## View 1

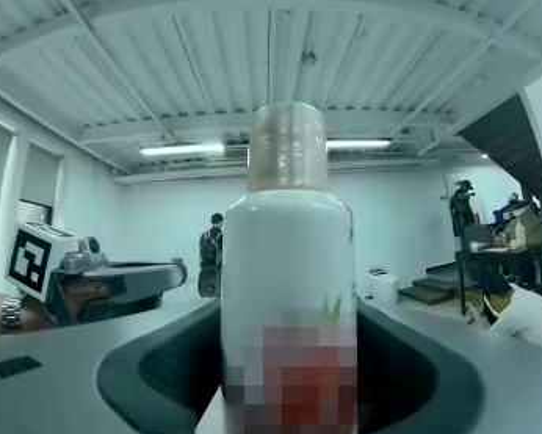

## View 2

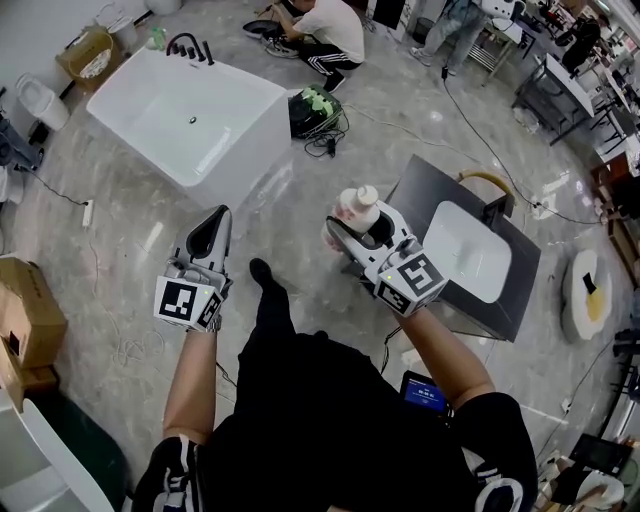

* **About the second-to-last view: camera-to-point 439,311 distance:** 2.81m
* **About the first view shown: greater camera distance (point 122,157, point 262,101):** point 122,157
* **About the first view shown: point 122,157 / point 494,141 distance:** 5.97m
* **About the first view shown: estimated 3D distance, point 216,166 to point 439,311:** 3.89m
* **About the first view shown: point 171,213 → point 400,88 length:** 3.86m
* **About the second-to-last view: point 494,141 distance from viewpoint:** 2.63m
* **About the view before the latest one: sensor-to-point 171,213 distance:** 3.93m
